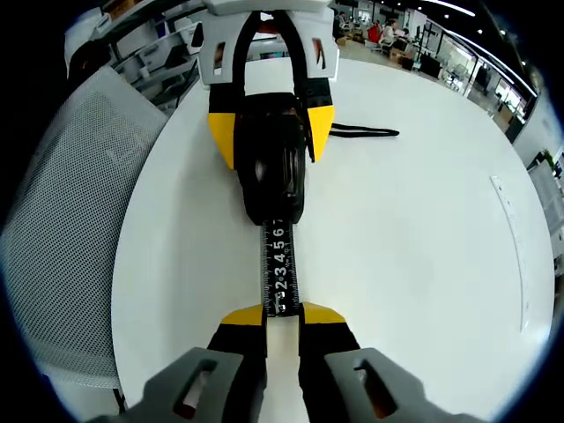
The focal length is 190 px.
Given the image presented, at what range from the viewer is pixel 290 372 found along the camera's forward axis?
101 mm

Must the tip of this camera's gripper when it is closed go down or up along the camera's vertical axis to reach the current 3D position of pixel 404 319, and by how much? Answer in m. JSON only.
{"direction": "down", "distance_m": 0.020}

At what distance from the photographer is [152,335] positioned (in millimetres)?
111

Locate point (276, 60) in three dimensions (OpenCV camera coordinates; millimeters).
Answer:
(-23, -414, 359)

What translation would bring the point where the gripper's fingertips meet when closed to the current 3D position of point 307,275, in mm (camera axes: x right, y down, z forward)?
(13, -19, 9)

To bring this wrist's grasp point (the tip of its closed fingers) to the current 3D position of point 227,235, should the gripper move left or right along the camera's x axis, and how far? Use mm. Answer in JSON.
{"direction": "left", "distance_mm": 52}

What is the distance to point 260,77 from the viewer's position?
0.982ft

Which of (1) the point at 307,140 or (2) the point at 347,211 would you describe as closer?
(1) the point at 307,140

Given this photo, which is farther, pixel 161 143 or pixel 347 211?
pixel 161 143

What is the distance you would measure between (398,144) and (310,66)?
0.530ft

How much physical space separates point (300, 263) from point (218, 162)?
139 mm

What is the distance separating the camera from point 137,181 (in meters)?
0.19

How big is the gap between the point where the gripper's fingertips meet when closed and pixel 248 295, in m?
0.03

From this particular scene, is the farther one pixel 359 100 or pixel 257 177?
pixel 359 100

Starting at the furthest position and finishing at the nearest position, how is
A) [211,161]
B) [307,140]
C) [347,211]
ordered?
1. [211,161]
2. [347,211]
3. [307,140]

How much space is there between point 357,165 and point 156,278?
0.23 m

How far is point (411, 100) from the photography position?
0.26 metres

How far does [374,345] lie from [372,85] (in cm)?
41.7

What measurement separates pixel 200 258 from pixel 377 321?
5.97 inches

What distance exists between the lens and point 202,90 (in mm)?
299

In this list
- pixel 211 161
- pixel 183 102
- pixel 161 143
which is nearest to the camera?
pixel 211 161

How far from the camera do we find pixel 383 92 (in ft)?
0.86

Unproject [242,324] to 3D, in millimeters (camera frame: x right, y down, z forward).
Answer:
(-20, 51, 77)

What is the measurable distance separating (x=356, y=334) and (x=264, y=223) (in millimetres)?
110

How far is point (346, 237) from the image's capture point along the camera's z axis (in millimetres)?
145

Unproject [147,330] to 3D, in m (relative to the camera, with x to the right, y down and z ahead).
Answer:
(-0.126, 0.103, 0.113)

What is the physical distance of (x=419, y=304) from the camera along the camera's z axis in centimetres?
11.4
